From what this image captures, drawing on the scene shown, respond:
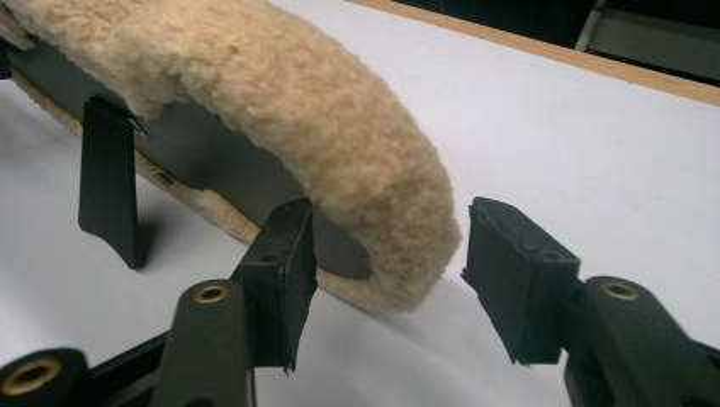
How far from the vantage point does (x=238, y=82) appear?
7.8cm

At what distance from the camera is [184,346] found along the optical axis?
55 millimetres

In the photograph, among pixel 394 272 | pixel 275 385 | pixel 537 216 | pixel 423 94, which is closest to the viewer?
pixel 394 272

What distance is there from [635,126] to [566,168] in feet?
0.325

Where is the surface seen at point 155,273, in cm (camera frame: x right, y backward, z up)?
(-10.1, -18.1, -3.5)

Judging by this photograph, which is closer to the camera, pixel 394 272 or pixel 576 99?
pixel 394 272

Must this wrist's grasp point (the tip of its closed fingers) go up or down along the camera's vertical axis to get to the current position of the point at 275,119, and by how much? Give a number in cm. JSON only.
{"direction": "up", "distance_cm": 2.4}

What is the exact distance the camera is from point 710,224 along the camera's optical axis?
0.219 meters

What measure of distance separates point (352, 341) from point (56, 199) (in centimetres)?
19.4

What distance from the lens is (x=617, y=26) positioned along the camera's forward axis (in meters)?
1.393

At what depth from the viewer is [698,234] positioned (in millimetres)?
213

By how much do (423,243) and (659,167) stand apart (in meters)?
0.256

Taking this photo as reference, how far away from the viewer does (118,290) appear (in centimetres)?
17.4

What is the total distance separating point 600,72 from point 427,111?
22.5 cm

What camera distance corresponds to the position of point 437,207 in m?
0.093

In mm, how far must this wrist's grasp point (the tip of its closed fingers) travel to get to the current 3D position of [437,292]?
81

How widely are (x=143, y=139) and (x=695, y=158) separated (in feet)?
1.180

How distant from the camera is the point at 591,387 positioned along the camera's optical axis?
64mm

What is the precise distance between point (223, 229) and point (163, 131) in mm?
60

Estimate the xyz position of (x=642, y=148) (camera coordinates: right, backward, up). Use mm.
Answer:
(210, -271, 41)

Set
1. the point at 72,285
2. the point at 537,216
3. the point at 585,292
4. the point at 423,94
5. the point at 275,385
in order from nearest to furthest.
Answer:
the point at 585,292, the point at 275,385, the point at 72,285, the point at 537,216, the point at 423,94

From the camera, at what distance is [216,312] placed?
6.2cm

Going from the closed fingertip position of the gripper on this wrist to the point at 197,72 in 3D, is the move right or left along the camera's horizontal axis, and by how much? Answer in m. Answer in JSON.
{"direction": "left", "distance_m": 0.044}

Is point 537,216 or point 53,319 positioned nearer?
point 53,319

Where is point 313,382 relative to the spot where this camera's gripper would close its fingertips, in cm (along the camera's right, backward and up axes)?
(-2.7, -3.6, -6.6)

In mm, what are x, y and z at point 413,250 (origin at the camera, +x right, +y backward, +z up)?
(14, -94, -12)

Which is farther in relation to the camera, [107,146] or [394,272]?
[107,146]
